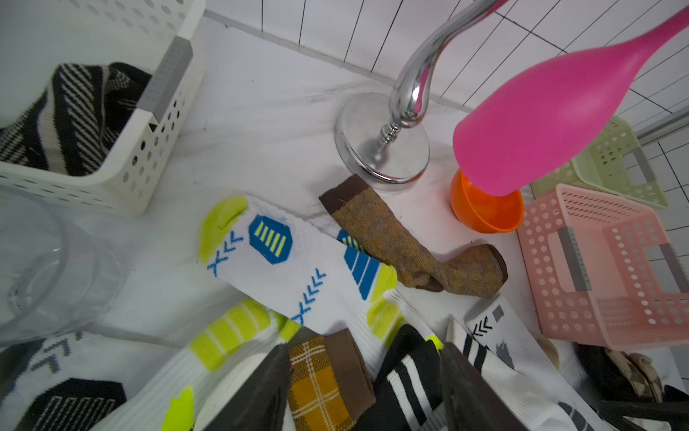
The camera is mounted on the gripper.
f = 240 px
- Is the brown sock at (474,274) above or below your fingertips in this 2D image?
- Above.
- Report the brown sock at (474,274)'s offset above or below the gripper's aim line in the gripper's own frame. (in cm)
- 11.6 centimeters down.
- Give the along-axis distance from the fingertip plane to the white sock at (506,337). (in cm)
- 15.3 centimeters.
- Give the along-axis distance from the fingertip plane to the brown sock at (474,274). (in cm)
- 18.5 centimeters.
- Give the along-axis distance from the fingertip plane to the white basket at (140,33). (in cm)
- 26.7 centimeters.
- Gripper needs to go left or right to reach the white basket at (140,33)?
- Left.
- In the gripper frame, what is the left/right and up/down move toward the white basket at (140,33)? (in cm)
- 24.3 centimeters to the left, 13.6 centimeters up.
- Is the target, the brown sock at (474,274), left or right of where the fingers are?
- Right.
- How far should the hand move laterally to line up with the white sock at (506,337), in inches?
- 7.7 inches to the right.
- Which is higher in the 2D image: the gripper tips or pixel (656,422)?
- The gripper tips.
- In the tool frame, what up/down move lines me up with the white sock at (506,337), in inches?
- 7.4 inches down.
